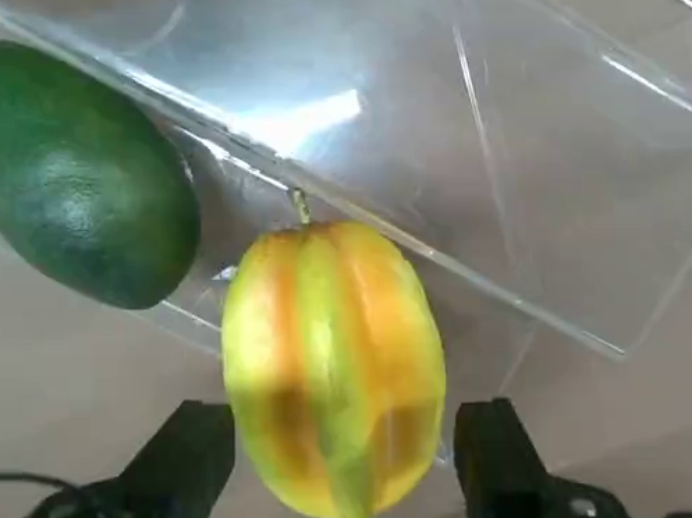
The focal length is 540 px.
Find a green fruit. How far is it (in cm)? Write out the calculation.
Pixel: (70, 177)
Edge pixels: (2, 235), (133, 103)
Size in pixels = √((133 - 2)² + (235 - 103)²) = 186 px
Real size ≈ 5.5 cm
Distance from the camera = focal length × real size / size in pixels = 540 × 5.5 / 186 = 16.0 cm
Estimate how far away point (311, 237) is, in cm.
17.3
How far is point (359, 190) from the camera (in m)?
0.241
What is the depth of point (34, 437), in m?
0.246
